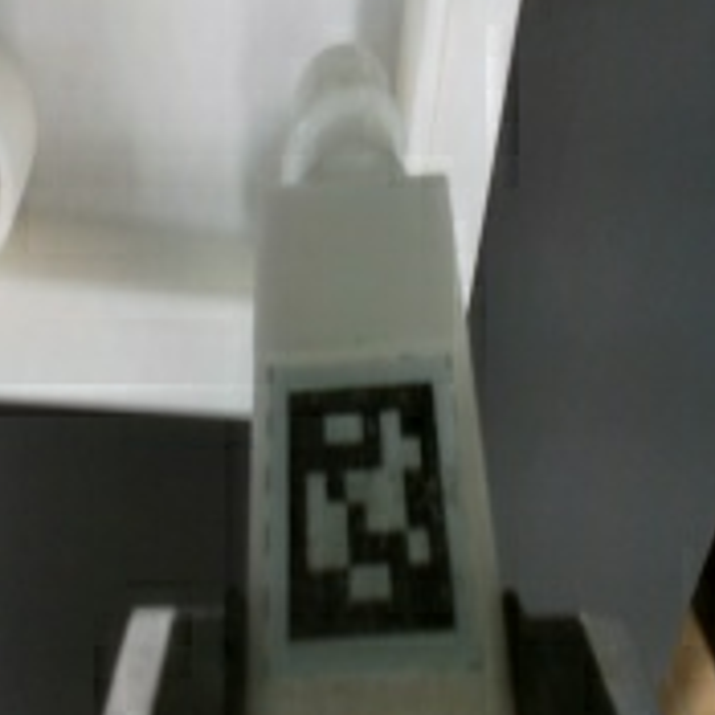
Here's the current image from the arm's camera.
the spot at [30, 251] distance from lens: 20.2 centimetres.
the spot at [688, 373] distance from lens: 28.8 centimetres.
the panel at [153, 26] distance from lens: 20.1 centimetres.
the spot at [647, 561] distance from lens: 32.9 centimetres.
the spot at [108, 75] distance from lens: 20.5 centimetres.
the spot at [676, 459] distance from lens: 30.6 centimetres.
